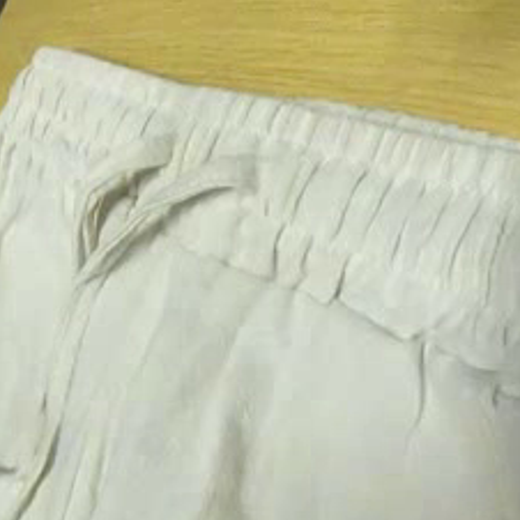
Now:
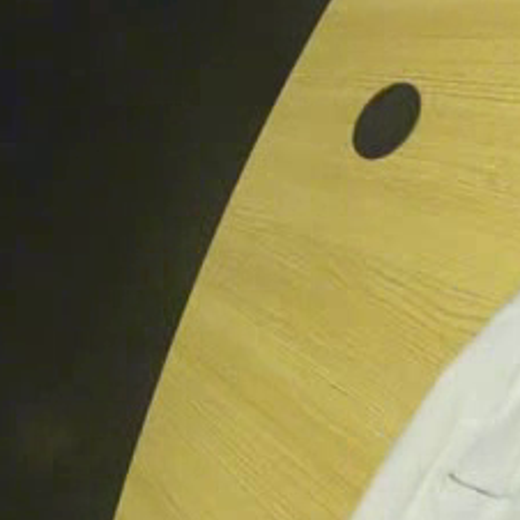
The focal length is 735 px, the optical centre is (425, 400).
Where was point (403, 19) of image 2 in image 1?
out of view
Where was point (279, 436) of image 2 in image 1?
out of view
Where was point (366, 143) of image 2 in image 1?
out of view
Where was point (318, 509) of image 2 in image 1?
out of view
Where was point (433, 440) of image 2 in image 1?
out of view
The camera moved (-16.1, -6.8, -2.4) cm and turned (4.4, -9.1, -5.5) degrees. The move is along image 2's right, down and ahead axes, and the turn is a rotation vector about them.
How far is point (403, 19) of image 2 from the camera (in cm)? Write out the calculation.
Match in image 1: out of view, so can't triangulate
Estimated depth: about 43.1 cm
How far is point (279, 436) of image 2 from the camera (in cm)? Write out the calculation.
Match in image 1: out of view, so can't triangulate
Estimated depth: about 41.5 cm
